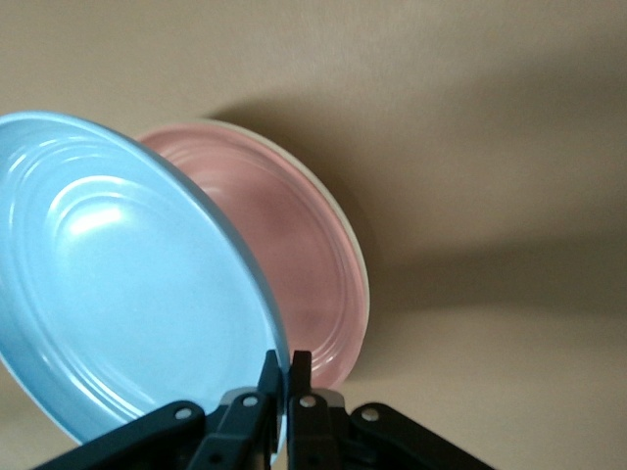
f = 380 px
* **lens-to-blue plate at (128, 284) distance:** 175 mm.
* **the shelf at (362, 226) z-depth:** Not in frame.
